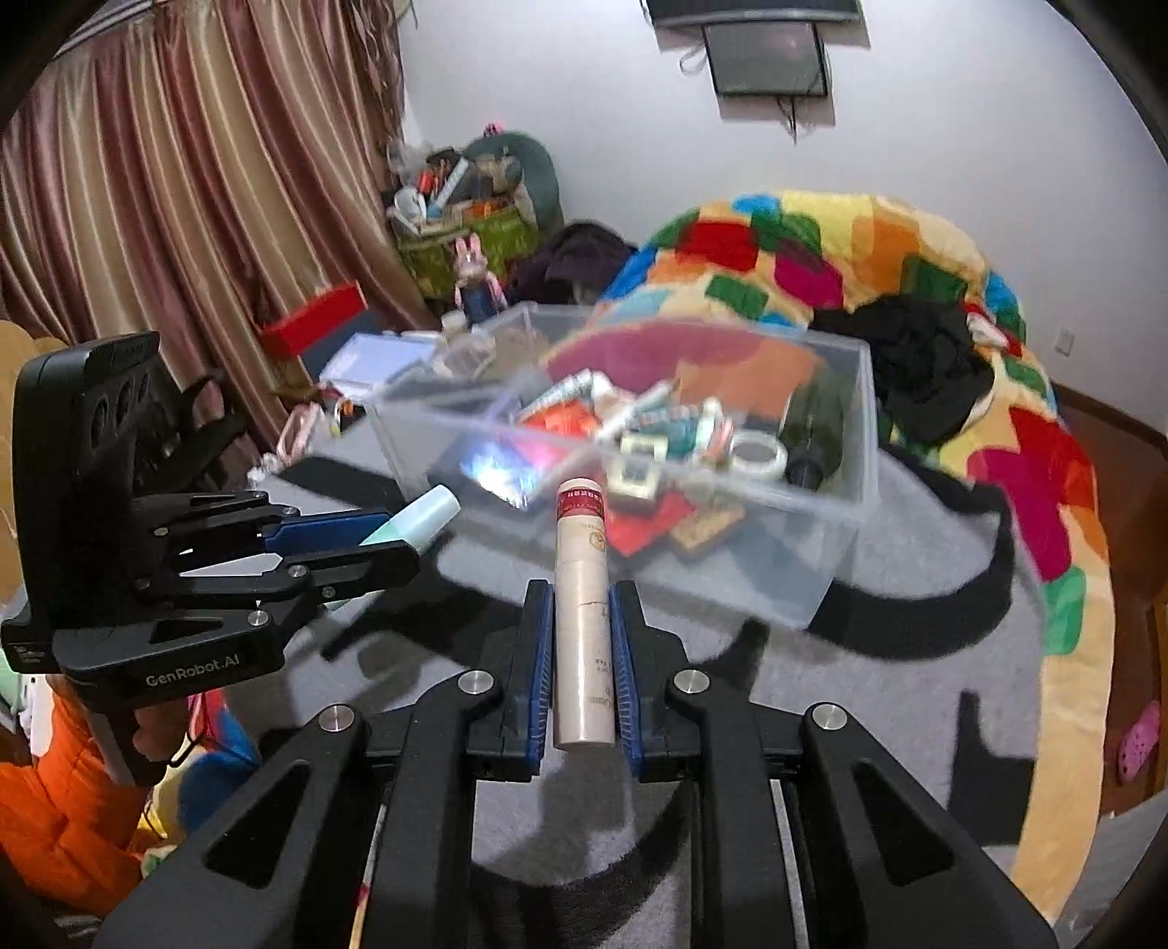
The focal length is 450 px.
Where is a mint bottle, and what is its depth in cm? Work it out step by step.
Location: (420, 517)
Endpoints: (400, 511), (428, 548)
Size in pixels = √((428 − 400)² + (548 − 511)²) = 46 px
Real size ≈ 1.9 cm
Depth = focal length × real size / size in pixels = 450 × 1.9 / 46 = 18.6 cm
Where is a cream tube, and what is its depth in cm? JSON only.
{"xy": [582, 621], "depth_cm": 10.9}
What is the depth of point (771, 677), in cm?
16.0
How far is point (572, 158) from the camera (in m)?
1.525
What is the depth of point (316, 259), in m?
1.456
